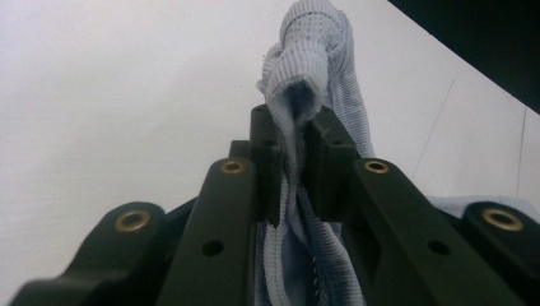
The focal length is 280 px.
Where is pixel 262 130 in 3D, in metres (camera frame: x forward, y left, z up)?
(0.094, 0.002, 0.008)

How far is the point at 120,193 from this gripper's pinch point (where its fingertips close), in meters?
0.088

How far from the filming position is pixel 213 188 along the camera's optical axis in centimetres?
7.1

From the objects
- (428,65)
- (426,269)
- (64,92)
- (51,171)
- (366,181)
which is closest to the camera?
(426,269)

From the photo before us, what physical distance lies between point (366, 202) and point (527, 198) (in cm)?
27.6

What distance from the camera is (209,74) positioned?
0.637 feet

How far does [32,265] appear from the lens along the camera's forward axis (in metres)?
0.112

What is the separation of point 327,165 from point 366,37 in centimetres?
25.6

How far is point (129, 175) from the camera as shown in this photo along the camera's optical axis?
14.2cm

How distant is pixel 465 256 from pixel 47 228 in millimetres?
150

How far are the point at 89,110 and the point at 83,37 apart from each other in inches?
2.23

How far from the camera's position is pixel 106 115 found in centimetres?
15.4

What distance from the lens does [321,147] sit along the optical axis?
0.286ft

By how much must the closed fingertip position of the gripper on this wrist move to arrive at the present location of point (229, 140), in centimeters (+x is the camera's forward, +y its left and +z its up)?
(6.0, 3.5, 1.5)

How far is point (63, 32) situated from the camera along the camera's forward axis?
170mm

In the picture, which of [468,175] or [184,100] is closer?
[184,100]

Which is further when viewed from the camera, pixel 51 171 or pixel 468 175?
pixel 468 175

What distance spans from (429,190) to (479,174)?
2.72 inches

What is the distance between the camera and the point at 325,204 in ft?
0.295

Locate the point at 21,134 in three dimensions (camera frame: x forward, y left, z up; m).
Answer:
(0.134, 0.121, 0.009)

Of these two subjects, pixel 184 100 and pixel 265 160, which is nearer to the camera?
pixel 265 160

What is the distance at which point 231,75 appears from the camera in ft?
0.658

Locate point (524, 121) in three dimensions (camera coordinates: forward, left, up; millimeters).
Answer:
(314, -291, 36)

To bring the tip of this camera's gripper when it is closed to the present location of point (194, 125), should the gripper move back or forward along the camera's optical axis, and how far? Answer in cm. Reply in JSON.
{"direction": "forward", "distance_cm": 5.6}

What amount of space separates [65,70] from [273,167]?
5.84 inches

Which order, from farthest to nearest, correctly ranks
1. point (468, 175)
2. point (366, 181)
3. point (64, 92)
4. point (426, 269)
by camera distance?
point (468, 175) > point (64, 92) > point (366, 181) > point (426, 269)

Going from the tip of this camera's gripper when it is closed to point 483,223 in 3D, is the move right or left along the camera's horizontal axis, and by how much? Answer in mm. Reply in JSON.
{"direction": "right", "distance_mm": 38}
